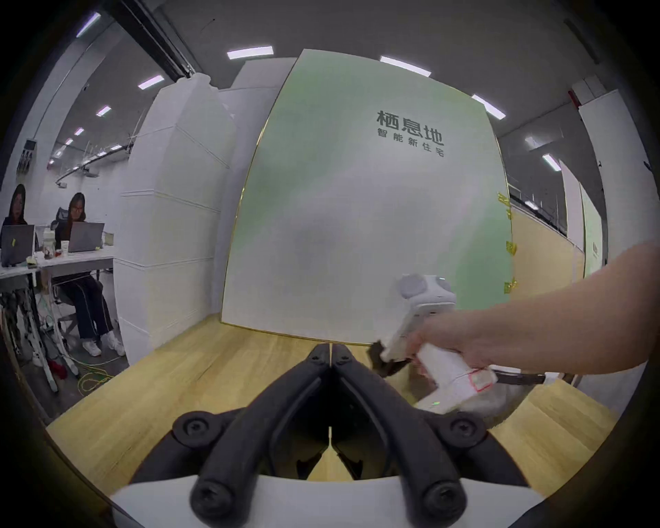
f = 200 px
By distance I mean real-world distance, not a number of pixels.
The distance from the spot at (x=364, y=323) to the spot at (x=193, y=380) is 48.5 cm.
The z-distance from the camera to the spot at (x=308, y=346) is 52.7 cm.
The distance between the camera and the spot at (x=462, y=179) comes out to 64.4 cm.
